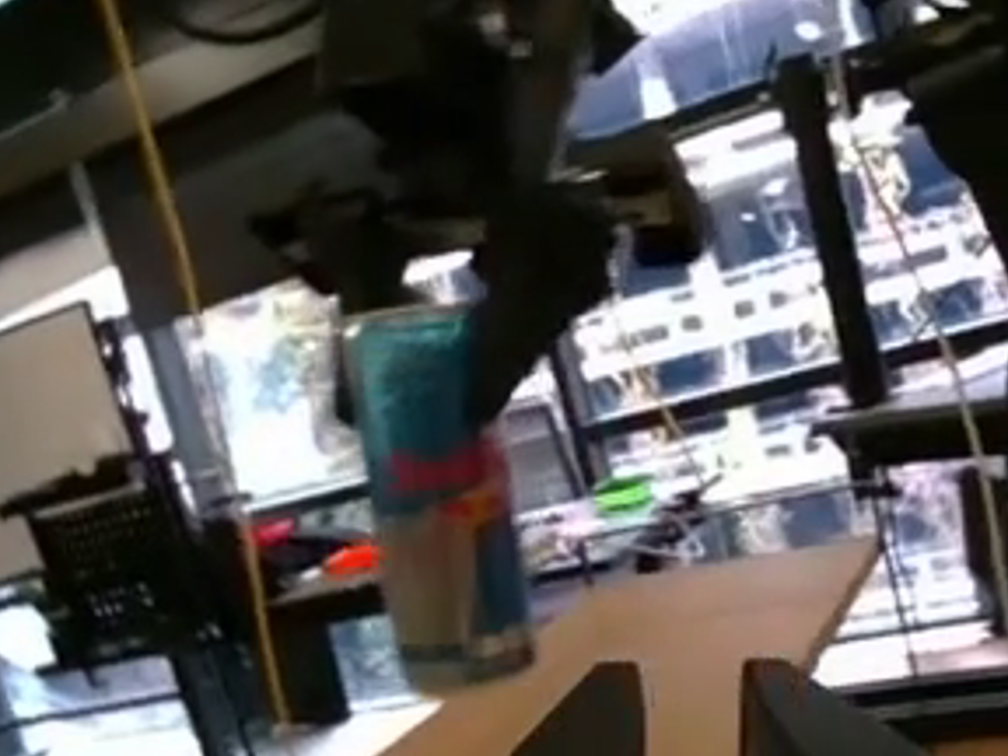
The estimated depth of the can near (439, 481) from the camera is 38.7 centimetres.
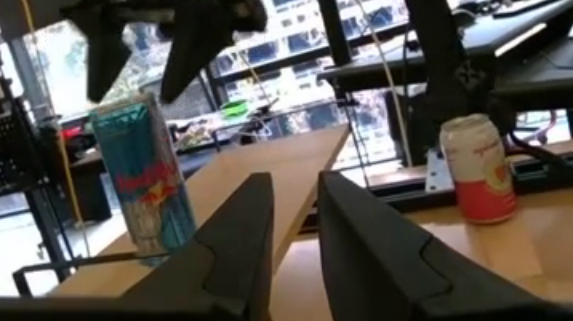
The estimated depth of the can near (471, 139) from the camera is 60.7 centimetres.
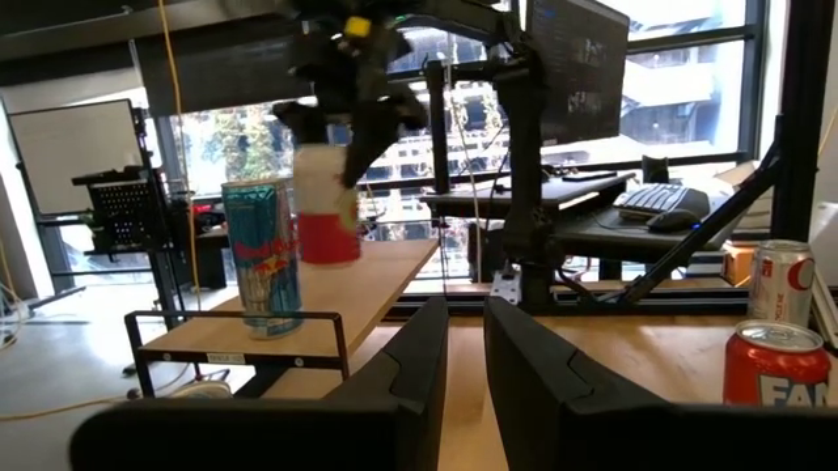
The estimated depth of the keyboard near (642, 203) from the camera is 108.6 centimetres.
